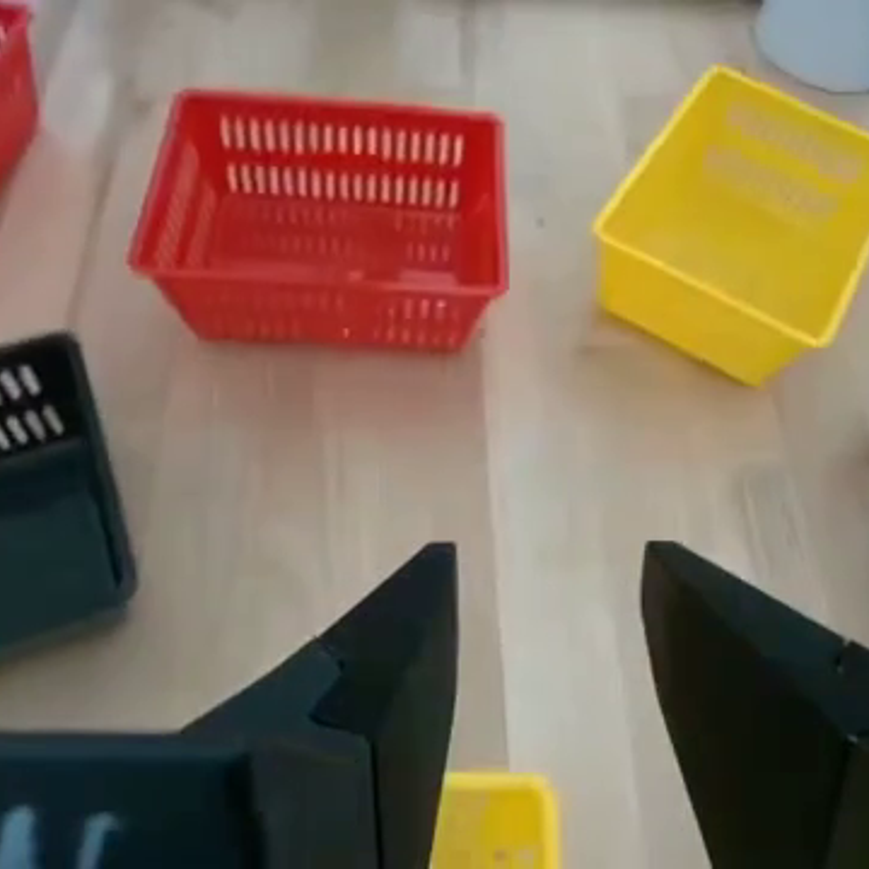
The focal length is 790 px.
In this image, the depth of the red basket at (x=322, y=232) is roughly 39cm.
From where the picture was taken, the yellow basket at (x=747, y=213) is about 43cm away.
To aim the arm at the yellow basket at (x=747, y=213), jog it 14cm right and 2cm up.
